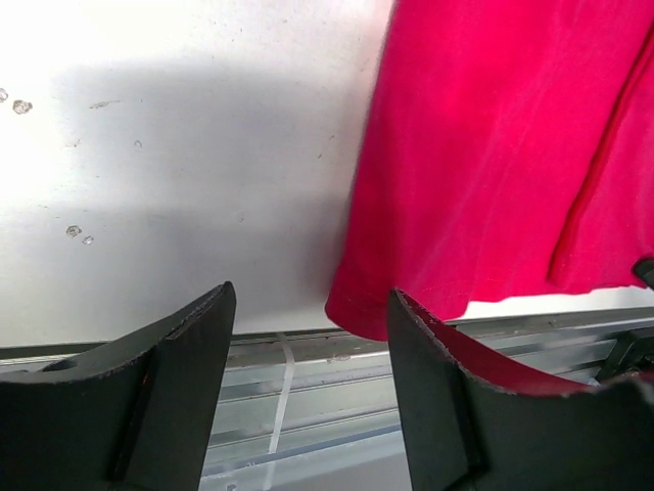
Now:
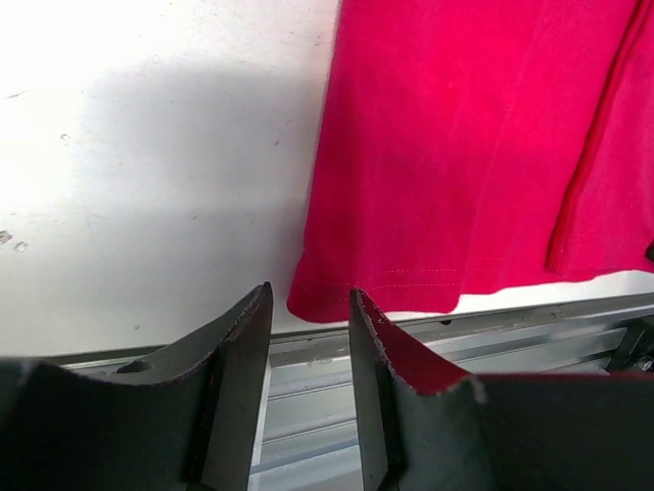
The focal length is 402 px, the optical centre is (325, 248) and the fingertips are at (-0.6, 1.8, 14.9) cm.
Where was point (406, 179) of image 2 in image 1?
[432, 195]
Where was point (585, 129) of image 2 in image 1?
[590, 154]
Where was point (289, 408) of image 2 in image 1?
[307, 401]
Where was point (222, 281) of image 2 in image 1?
[261, 282]
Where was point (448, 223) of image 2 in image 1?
[463, 235]
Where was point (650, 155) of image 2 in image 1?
[648, 180]
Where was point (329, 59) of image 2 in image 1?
[372, 84]
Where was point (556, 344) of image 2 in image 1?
[551, 352]
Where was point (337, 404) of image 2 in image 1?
[350, 399]
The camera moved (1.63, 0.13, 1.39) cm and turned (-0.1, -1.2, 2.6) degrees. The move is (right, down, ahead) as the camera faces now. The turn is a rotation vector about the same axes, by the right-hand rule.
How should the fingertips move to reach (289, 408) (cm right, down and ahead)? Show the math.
Match in image 1: (307, 401)
Lens distortion: small
Corrected for the turn = (307, 401) rotated by (0.1, 1.2, -2.6) degrees = (322, 401)
Shift in x = 322 - 289 = 33 px
Pixels from centre = 322 - 325 = -3 px
Depth = (focal length * move right - pixels from centre * move ahead) / shift = (402 * 1.63 - (-3) * 1.39) / 33 = (655.26 - (-4.17)) / 33 = 659.43 / 33 = 20.0 cm
Right of the camera = (x - centre x) * depth / focal length = (289 - 325) * 20.0 / 402 = -1.8 cm
Down from the camera = (y - centre y) * depth / focal length = (408 - 248) * 20.0 / 402 = 8.0 cm
From the fingertips = (right, down, depth) - fingertips = (-1.8, 8.0, 20.0) - (-0.6, 1.8, 14.9) = (-1.2, 6.2, 5.1) cm
Between the fingers? no
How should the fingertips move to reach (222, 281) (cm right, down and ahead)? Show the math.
Match in image 1: (261, 282)
Lens distortion: small
Corrected for the turn = (261, 282) rotated by (0.1, 1.2, -2.6) degrees = (271, 284)
Shift in x = 271 - 222 = 49 px
Pixels from centre = 271 - 325 = -54 px
Depth = (focal length * move right - pixels from centre * move ahead) / shift = (402 * 1.63 - (-54) * 1.39) / 49 = (655.26 - (-75.06)) / 49 = 730.32 / 49 = 14.9 cm
Right of the camera = (x - centre x) * depth / focal length = (222 - 325) * 14.9 / 402 = -3.8 cm
Down from the camera = (y - centre y) * depth / focal length = (281 - 248) * 14.9 / 402 = 1.2 cm
From the fingertips = (right, down, depth) - fingertips = (-3.8, 1.2, 14.9) - (-0.6, 1.8, 14.9) = (-3.2, -0.6, 0.0) cm
Between the fingers? maybe
